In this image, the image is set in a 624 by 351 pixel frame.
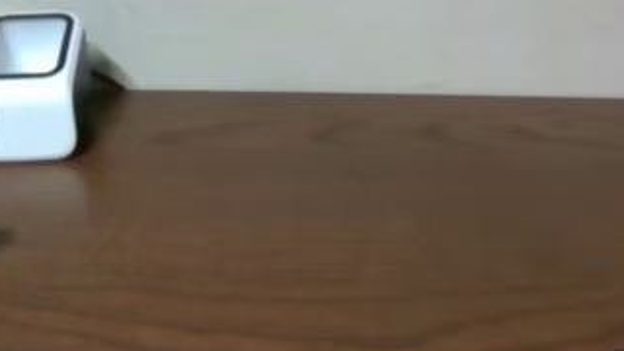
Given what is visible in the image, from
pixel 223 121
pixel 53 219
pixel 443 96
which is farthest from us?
pixel 443 96

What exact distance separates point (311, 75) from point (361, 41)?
5.6cm

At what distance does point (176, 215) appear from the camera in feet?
1.39

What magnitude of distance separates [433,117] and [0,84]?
353 millimetres

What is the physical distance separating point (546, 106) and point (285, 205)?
0.939 feet

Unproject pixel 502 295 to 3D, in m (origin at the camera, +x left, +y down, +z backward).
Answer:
(-0.106, 0.068, -0.363)

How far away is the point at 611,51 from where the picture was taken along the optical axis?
0.59 m

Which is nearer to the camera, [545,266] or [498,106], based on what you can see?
[545,266]

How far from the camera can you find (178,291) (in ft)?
1.18

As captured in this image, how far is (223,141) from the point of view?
519mm

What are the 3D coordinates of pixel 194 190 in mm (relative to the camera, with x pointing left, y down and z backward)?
(86, 11, -454)

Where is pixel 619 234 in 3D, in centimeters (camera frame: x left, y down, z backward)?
(-19.5, 3.8, -41.7)

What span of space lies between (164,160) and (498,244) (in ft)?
0.83

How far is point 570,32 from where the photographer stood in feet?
1.90

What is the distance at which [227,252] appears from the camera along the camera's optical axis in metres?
0.39

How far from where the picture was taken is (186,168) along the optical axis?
0.48 meters

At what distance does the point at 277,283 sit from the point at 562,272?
0.550 ft

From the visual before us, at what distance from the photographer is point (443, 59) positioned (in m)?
0.59

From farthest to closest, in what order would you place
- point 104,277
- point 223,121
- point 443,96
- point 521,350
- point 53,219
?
point 443,96 → point 223,121 → point 53,219 → point 104,277 → point 521,350

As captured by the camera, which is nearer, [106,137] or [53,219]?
[53,219]

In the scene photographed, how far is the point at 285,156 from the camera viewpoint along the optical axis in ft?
1.63

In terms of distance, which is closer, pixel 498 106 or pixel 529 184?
pixel 529 184
